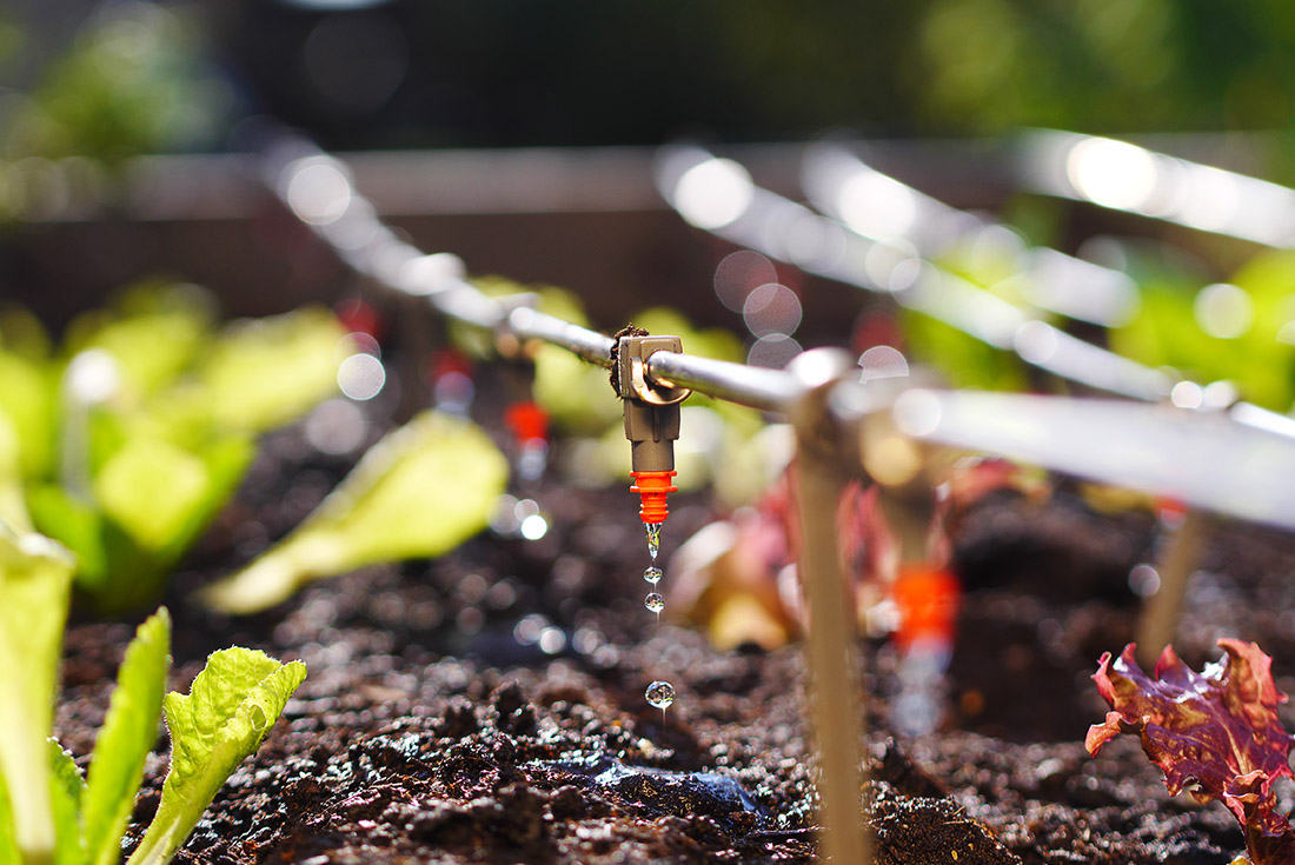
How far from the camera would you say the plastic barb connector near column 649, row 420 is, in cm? ~27.5 cm
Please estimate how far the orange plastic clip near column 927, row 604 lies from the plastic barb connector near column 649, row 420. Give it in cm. ~7.9 cm
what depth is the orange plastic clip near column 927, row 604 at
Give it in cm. ~32.2 cm
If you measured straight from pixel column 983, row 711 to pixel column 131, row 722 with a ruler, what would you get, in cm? ~20.8 cm
